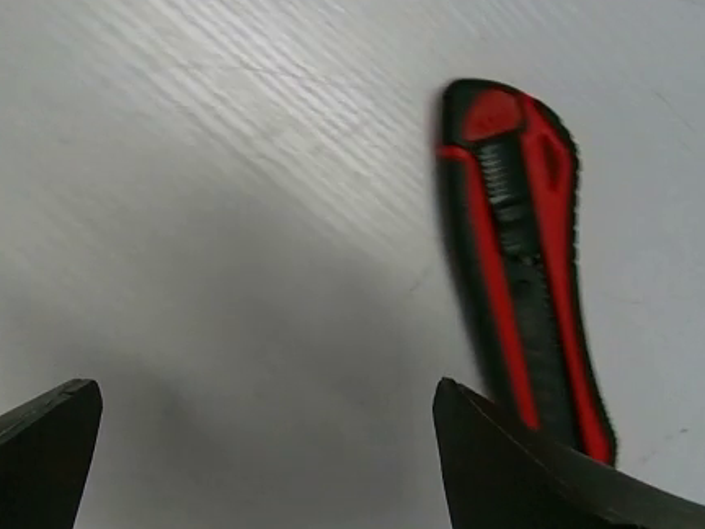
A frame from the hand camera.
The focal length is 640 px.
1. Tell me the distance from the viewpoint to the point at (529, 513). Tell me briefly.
Approximately 9.3 cm.
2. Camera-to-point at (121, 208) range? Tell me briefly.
19.5 cm, roughly.
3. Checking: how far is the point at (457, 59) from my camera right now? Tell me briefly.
The depth is 20.2 cm.
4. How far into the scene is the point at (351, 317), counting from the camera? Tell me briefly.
I'd estimate 20.7 cm.
